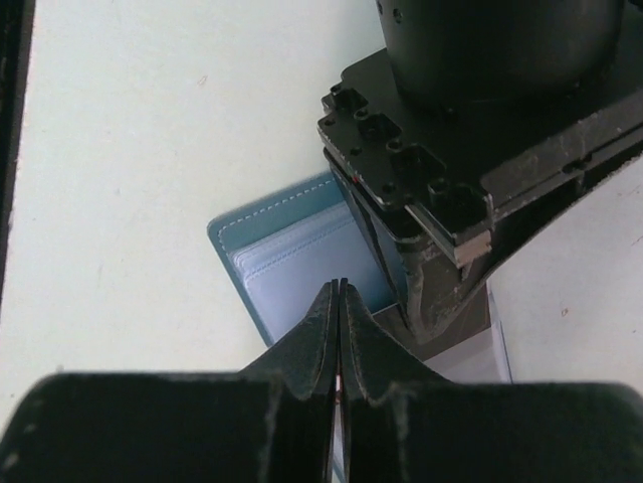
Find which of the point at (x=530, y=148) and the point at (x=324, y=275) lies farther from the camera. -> the point at (x=324, y=275)
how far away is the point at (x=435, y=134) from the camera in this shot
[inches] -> 4.0 in
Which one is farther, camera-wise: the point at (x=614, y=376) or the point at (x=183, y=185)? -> the point at (x=614, y=376)
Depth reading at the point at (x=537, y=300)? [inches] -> 8.4 in
